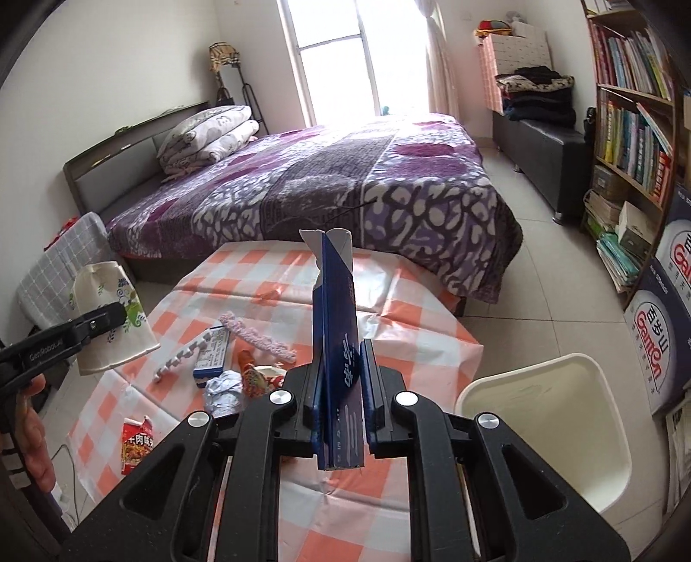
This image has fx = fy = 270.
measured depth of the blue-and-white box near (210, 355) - 35 centimeters
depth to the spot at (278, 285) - 46 centimeters
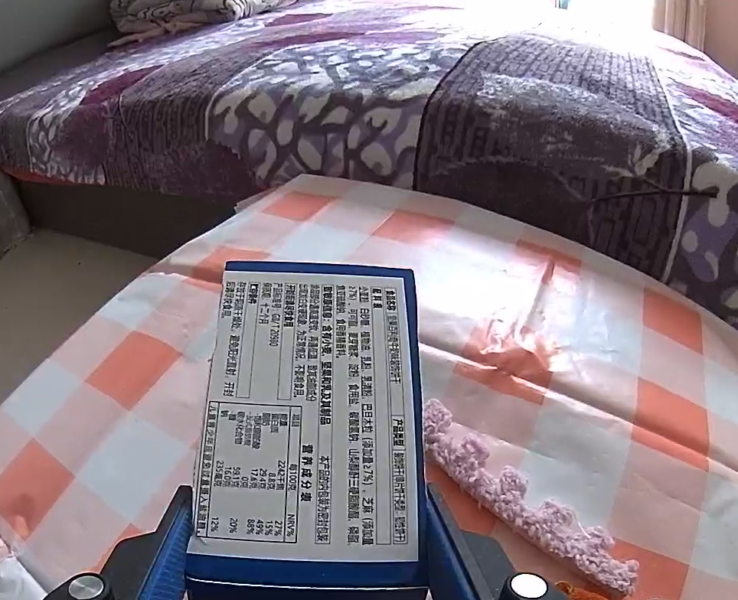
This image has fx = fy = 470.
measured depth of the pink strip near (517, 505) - 21 centimeters
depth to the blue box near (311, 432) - 11 centimeters
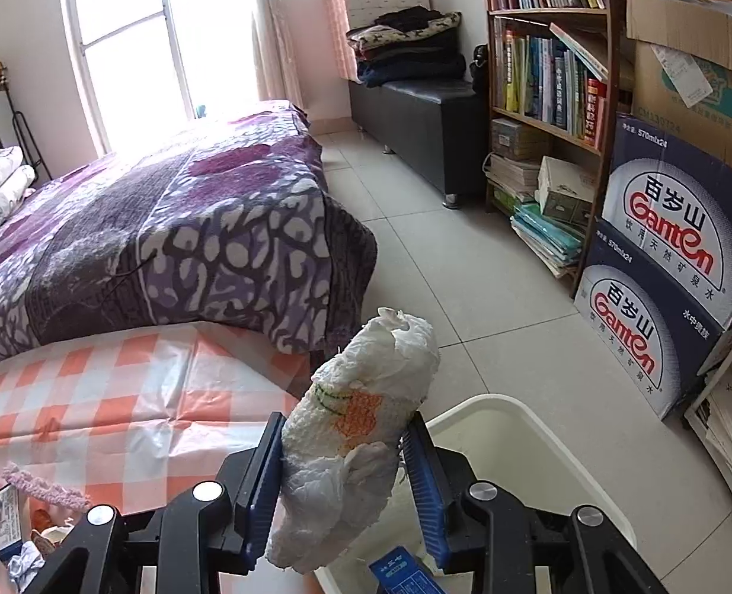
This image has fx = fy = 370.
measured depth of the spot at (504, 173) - 99 centimeters
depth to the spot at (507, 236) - 105 centimeters
